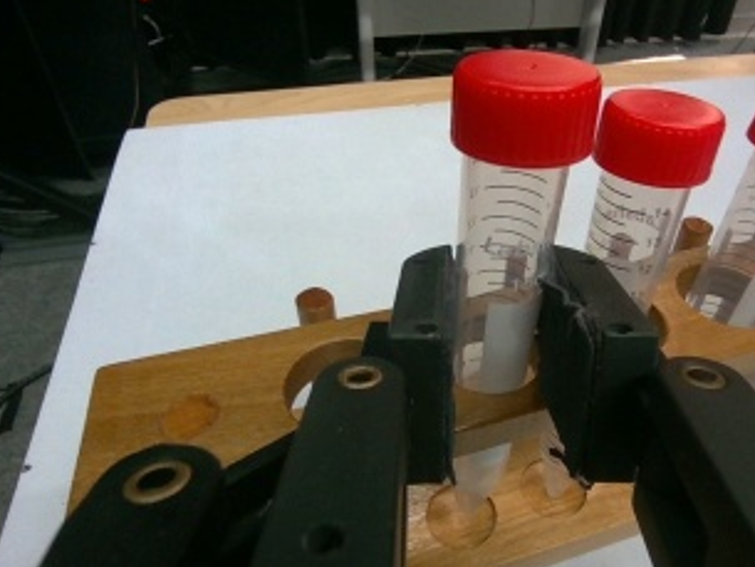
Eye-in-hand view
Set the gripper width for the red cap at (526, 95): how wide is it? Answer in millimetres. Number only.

18

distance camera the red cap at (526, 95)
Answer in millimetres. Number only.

66

